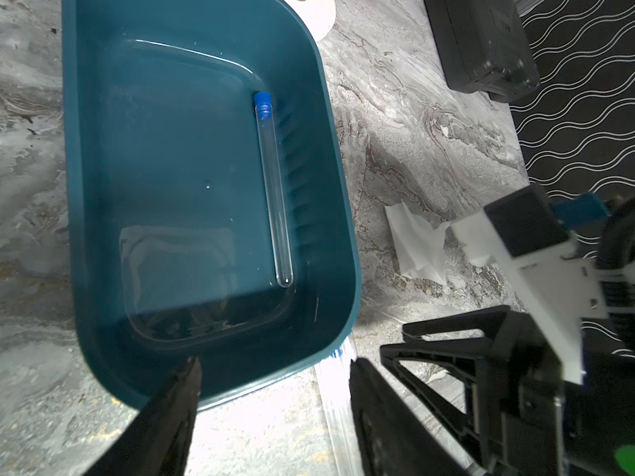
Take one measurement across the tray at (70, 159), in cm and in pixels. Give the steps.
Real span ≈ 16.4 cm
Edge pixels: (68, 201), (346, 188)
Span in pixels = √((346 − 68)² + (201 − 188)²) = 278 px
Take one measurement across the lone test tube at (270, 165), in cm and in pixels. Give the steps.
Real span ≈ 16.2 cm
Edge pixels: (262, 92), (286, 288)
Span in pixels = √((286 − 262)² + (288 − 92)²) = 197 px
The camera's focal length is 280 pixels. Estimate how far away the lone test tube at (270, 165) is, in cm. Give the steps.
Depth = focal length × real span / span in pixels = 280 × 16.2 / 197 = 23.0 cm
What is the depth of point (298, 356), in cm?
16.4
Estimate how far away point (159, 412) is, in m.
0.072
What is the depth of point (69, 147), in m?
0.122
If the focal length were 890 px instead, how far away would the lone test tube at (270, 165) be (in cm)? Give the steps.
Depth = focal length × real span / span in pixels = 890 × 16.2 / 197 = 73.2 cm
